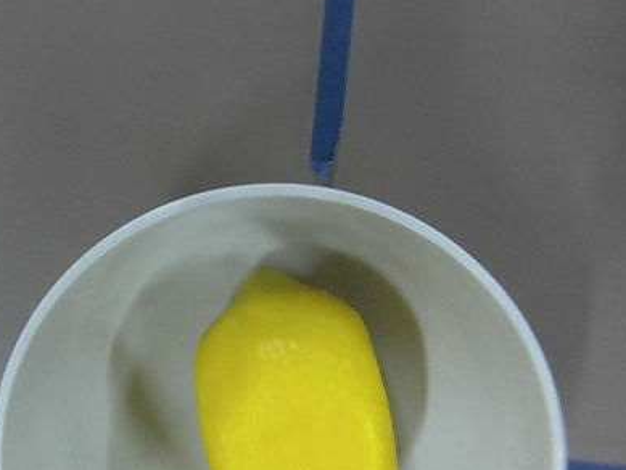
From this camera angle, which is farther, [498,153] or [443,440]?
[498,153]

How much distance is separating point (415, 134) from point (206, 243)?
84 mm

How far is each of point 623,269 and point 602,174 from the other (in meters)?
0.034

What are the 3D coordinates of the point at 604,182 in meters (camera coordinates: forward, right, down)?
(0.273, 0.101, -0.018)

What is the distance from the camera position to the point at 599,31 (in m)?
0.271

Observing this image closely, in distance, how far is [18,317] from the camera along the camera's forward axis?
0.268 meters

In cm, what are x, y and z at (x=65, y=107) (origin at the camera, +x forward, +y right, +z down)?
(26.3, -8.9, -4.6)

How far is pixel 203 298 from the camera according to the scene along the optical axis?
254mm

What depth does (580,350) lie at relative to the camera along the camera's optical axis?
0.908ft

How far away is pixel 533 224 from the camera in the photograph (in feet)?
0.895

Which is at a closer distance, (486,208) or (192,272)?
(192,272)

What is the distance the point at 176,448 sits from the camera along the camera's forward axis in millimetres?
256

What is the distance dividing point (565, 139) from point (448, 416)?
0.345ft

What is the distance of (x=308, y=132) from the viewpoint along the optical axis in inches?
10.55

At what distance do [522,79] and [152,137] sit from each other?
5.16 inches

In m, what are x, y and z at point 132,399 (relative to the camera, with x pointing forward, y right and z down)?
(0.251, -0.062, 0.057)

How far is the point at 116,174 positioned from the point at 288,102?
0.067m

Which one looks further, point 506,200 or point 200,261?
point 506,200

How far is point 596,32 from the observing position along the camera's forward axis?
0.271 meters

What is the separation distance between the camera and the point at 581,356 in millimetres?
277

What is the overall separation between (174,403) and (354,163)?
0.106 m
